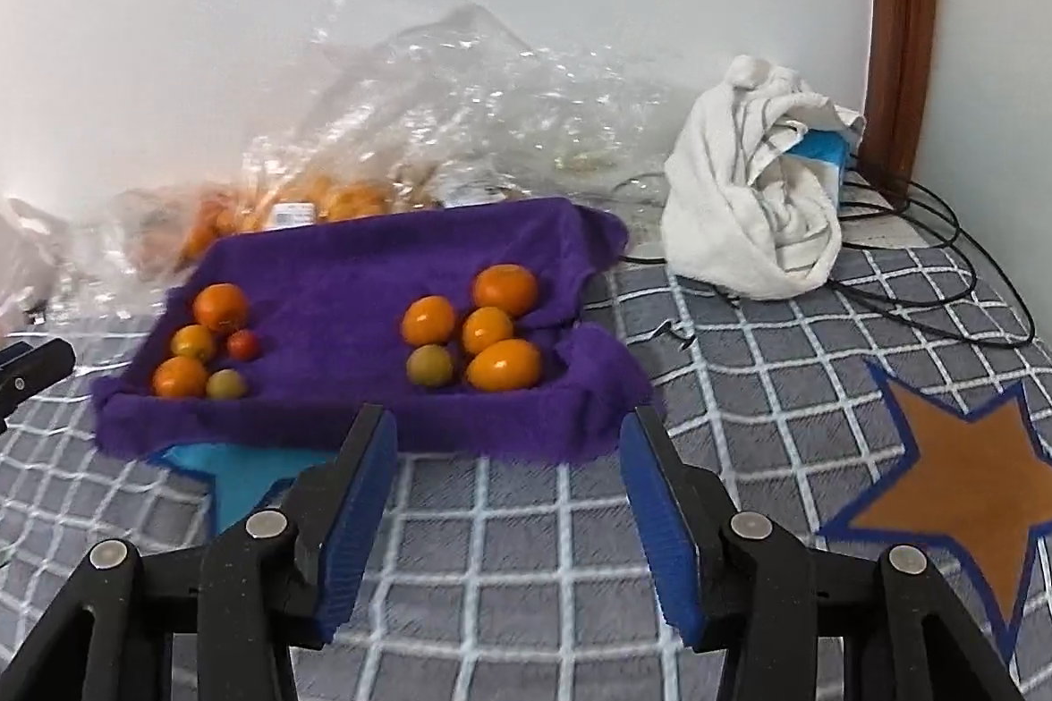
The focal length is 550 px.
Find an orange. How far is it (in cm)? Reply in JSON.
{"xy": [509, 289], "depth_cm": 36.4}
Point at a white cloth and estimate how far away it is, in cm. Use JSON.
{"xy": [748, 221], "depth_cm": 33.5}
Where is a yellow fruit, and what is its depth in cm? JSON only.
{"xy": [430, 366], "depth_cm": 32.7}
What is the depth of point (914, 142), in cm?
48.2
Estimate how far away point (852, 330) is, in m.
0.32
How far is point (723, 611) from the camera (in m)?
0.06
